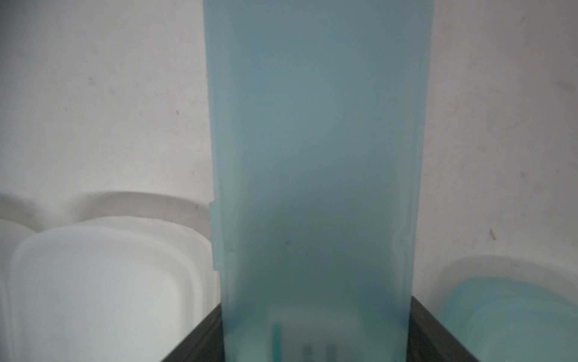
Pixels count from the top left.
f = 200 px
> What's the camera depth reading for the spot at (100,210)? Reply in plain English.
Its depth is about 9.1 cm.
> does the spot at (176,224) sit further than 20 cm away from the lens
Nope.
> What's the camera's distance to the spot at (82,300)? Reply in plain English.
Its depth is about 9.6 cm.
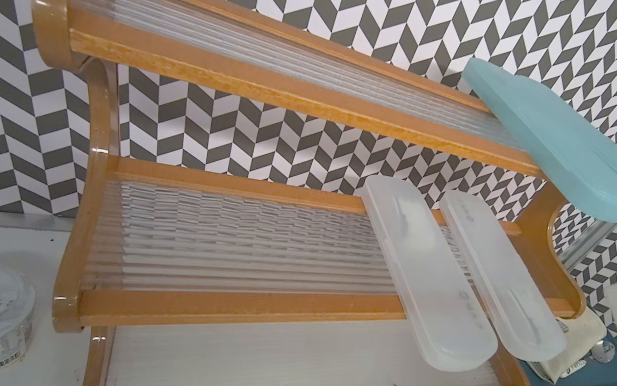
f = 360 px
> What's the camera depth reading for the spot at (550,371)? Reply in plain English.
Its depth is about 47.4 cm.
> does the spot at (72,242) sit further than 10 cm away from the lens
Yep.
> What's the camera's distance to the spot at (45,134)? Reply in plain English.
Its depth is about 41.1 cm.
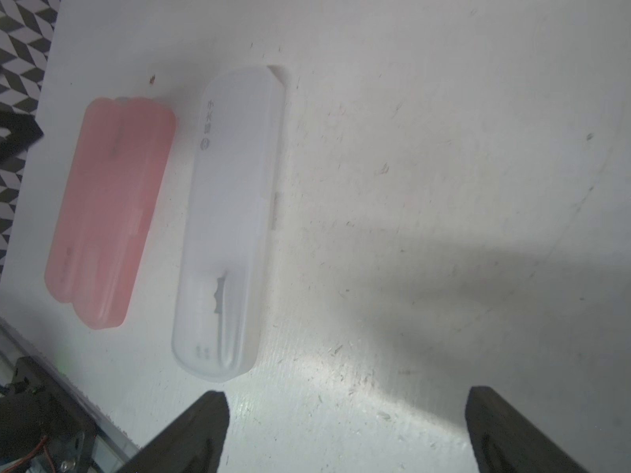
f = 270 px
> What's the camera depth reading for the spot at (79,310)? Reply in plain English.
Its depth is about 26.9 cm.
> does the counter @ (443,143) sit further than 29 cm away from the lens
Nope.
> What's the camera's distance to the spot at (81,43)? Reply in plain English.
Its depth is about 37.0 cm.
